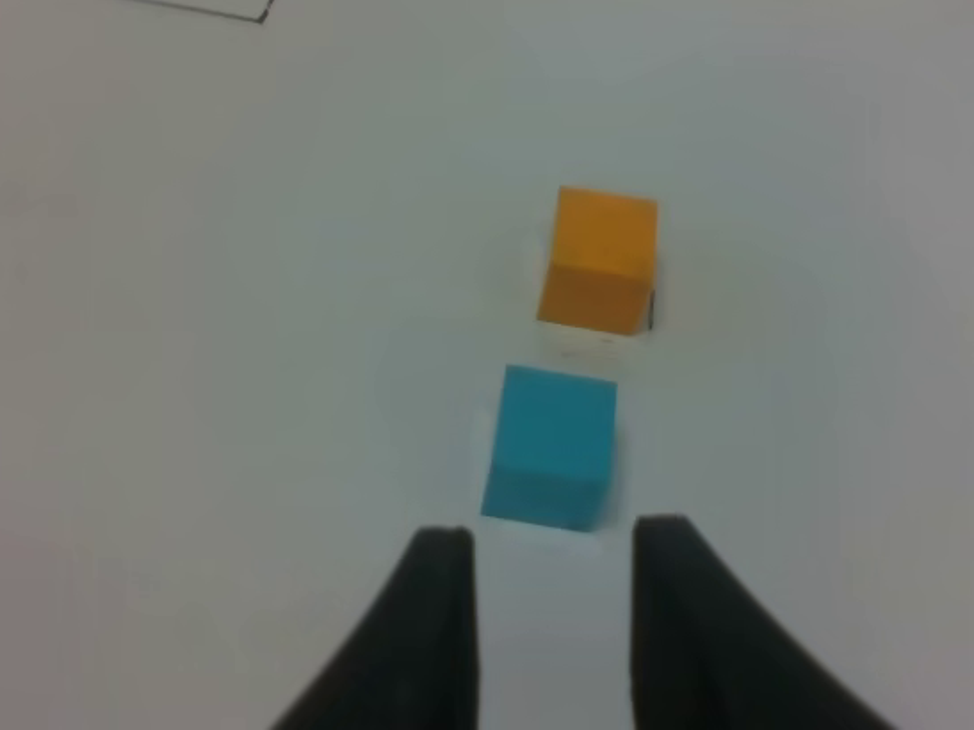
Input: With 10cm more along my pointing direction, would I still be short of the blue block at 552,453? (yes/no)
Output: yes
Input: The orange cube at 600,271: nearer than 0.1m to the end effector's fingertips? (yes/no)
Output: no
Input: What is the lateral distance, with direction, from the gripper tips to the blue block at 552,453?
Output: 0.019m right
